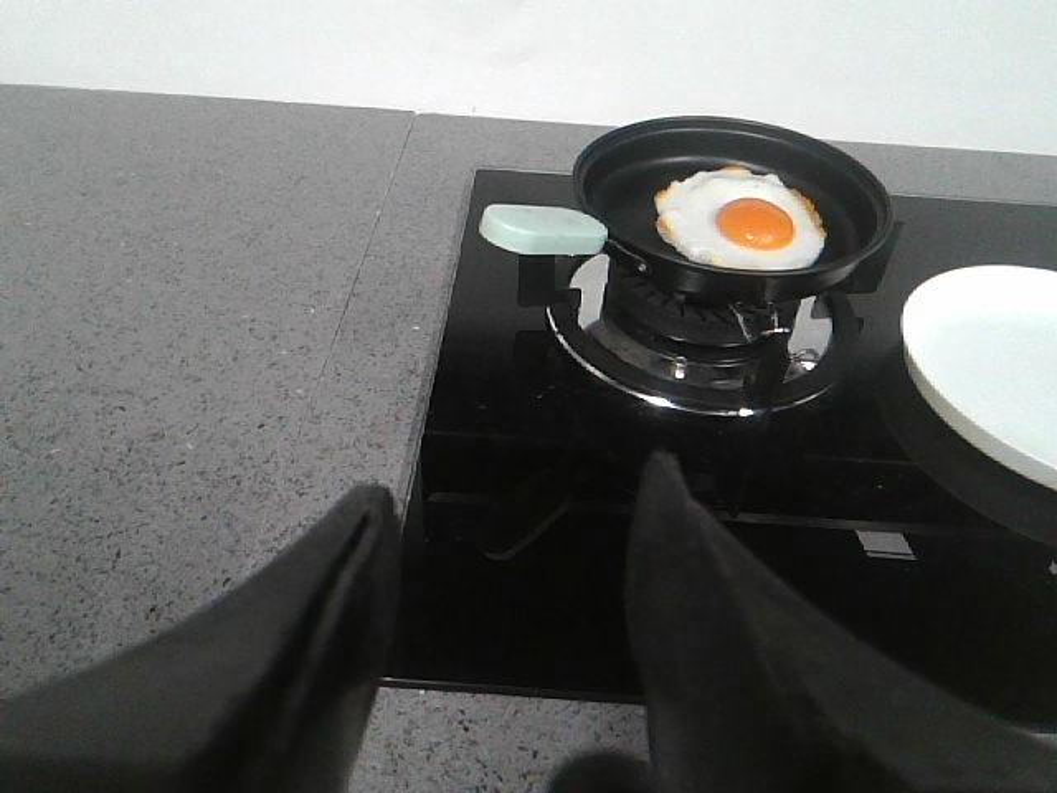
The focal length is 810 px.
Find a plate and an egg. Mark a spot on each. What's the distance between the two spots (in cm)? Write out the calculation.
Plate: at (978, 322), depth ~ 47.8 cm
Egg: at (735, 218), depth ~ 42.6 cm
Difference across the image ~ 16.3 cm
Depth difference = 47.8 - 42.6 = 5.2 cm
Distance = sqrt(difference across the image**2 + depth difference**2) = sqrt(16.3**2 + 5.2**2) = 17.1 cm
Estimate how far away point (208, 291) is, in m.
0.489
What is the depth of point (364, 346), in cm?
45.6
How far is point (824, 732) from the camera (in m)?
0.067
